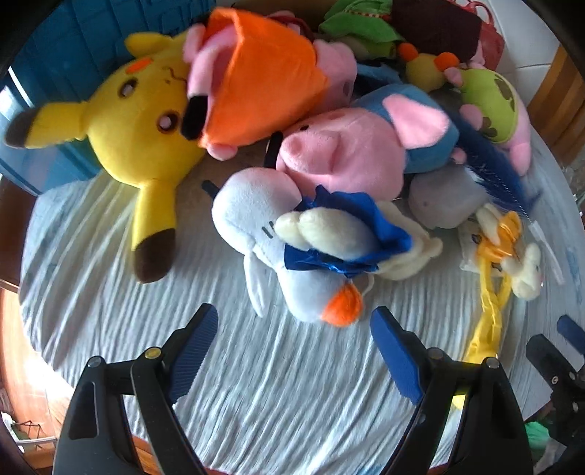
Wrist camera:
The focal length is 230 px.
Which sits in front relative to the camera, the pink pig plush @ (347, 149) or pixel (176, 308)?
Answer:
the pink pig plush @ (347, 149)
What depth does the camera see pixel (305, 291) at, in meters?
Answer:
0.124 m
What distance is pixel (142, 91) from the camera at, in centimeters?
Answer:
10.7 cm
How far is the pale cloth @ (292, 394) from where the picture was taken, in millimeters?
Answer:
137 mm
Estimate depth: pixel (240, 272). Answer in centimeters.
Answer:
17.1 cm
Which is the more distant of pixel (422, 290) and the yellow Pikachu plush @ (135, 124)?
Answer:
pixel (422, 290)
